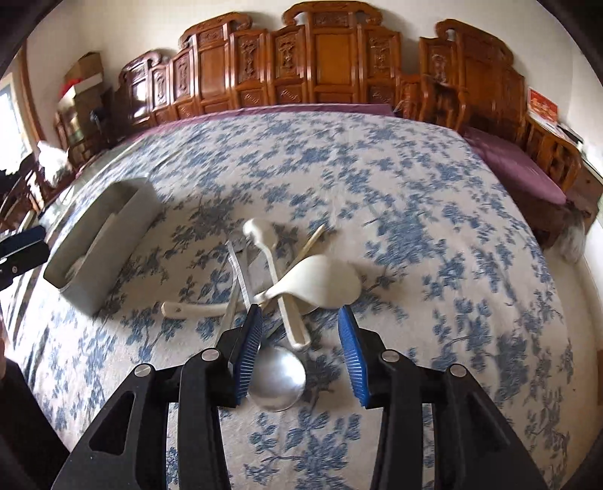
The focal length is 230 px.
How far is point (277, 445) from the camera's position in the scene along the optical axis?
0.116 meters

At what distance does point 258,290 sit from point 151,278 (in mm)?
129

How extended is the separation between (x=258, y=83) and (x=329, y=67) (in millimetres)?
394

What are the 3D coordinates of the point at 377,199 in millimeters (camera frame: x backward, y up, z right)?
(-271, 67, 95)

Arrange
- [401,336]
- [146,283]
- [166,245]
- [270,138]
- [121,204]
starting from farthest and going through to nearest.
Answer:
[270,138] > [121,204] > [166,245] > [146,283] > [401,336]

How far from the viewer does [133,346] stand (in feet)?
0.540

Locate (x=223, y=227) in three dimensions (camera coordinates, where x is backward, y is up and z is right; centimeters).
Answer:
(-25.9, 3.1, -8.9)

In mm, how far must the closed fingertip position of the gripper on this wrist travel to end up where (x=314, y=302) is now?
44

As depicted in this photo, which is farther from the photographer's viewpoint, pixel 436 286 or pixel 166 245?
pixel 166 245

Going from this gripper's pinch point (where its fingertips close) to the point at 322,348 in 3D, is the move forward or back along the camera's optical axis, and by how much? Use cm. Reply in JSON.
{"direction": "forward", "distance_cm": 3.3}

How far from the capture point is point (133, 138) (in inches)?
47.06

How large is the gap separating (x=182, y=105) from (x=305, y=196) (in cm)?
147.4

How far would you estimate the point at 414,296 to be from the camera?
0.598 ft

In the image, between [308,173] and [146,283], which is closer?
[146,283]

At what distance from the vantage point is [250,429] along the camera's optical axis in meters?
0.124

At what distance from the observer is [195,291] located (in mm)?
203

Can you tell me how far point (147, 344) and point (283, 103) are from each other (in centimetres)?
128.2

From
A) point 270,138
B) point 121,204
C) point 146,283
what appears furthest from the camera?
point 270,138

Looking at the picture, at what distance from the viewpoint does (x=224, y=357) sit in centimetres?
7.6

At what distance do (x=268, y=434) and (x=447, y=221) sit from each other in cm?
28.2

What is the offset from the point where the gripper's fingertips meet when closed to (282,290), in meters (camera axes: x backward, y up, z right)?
(-0.051, 0.008, -0.015)

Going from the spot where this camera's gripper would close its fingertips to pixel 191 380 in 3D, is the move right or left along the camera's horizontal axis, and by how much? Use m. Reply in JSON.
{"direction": "left", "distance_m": 0.036}

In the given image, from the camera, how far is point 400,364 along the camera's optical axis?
6.9 centimetres

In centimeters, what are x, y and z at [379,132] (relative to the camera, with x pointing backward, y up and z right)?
(-42.4, 25.8, 16.8)

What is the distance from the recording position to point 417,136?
418mm

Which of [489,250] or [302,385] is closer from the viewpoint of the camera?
[302,385]

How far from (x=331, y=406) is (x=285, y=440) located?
4.0cm
